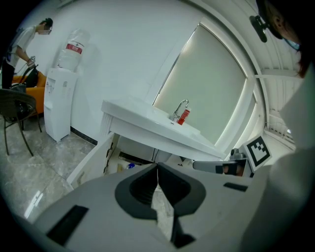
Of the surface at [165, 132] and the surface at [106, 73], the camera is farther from the surface at [106, 73].
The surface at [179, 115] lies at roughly 823 millimetres from the camera.
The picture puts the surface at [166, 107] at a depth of 940 millimetres.
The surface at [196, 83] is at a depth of 877 millimetres.
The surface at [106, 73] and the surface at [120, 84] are 215 millimetres apart.
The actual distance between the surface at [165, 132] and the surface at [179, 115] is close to 544 millimetres.
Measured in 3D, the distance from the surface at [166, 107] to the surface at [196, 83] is 560 millimetres.
